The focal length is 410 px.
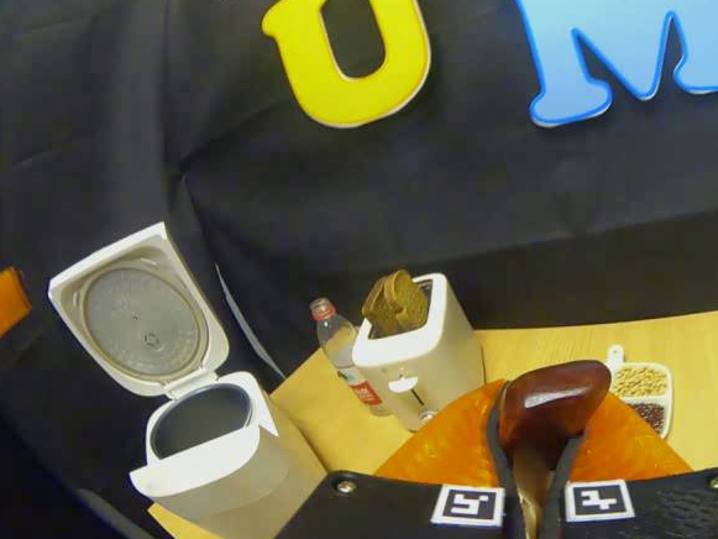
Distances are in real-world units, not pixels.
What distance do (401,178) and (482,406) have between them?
543 mm

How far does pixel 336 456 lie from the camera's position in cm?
54.3

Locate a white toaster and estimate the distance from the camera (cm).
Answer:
(417, 346), 45.1 cm

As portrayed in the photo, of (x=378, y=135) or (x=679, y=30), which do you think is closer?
(x=679, y=30)

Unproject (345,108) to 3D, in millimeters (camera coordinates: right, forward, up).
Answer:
(-39, 605, 289)

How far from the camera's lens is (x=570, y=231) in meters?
0.490

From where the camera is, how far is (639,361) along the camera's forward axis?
41.6cm

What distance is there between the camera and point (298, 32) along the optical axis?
1.932ft

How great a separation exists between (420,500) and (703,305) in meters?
0.581

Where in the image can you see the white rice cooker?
(220, 464)

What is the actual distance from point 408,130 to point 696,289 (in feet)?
1.689

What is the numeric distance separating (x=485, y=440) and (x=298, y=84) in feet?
2.275

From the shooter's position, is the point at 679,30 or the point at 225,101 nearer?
the point at 679,30

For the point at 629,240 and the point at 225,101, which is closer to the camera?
the point at 629,240

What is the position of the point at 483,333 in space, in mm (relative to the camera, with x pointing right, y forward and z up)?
(215, 678, -132)

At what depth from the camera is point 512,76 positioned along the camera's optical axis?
17.06 inches

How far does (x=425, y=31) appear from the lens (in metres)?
0.472

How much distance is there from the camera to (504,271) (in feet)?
1.927

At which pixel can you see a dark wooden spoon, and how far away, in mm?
[551,401], 85 mm

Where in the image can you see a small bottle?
[337,339]

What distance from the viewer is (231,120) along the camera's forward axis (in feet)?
2.440
